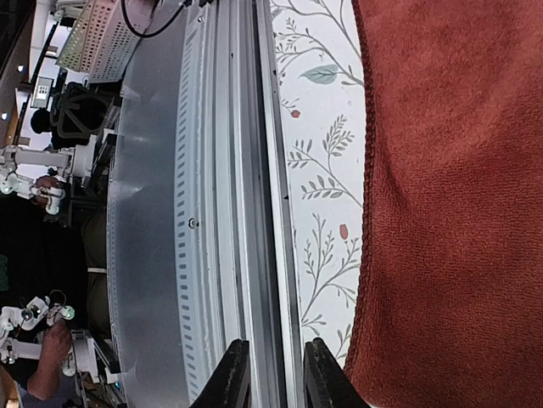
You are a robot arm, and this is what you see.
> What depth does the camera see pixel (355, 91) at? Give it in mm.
About 157 mm.
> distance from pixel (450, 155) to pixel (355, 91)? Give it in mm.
74 mm or so.
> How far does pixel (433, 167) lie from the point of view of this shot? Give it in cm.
11.0 cm.
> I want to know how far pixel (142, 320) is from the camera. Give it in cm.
Estimated at 38.3 cm.
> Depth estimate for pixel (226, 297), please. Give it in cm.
Roughly 22.9 cm from the viewpoint.
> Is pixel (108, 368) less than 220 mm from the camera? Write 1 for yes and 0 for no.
0
